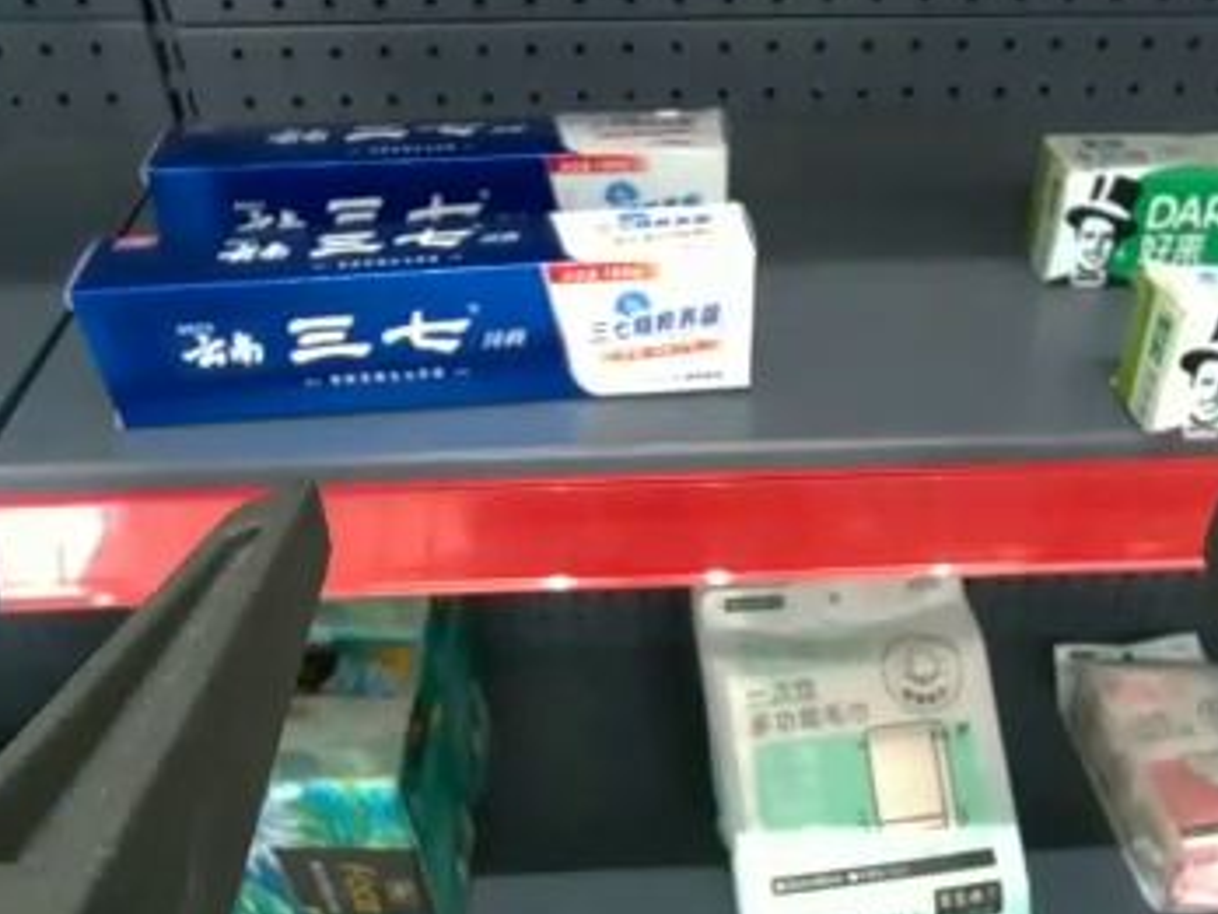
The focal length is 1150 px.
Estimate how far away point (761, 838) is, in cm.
67.1
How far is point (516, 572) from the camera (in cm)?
39.8
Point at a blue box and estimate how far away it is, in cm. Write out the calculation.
Position in the image: (491, 309)
Endpoints: (87, 333), (751, 297)
Apparent span = √((751 - 87)² + (333 - 297)²) = 665 px
True span ≈ 22.6 cm
Depth = focal length · true span / apparent span = 1150 · 22.6 / 665 = 39.1 cm
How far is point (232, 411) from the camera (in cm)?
40.6
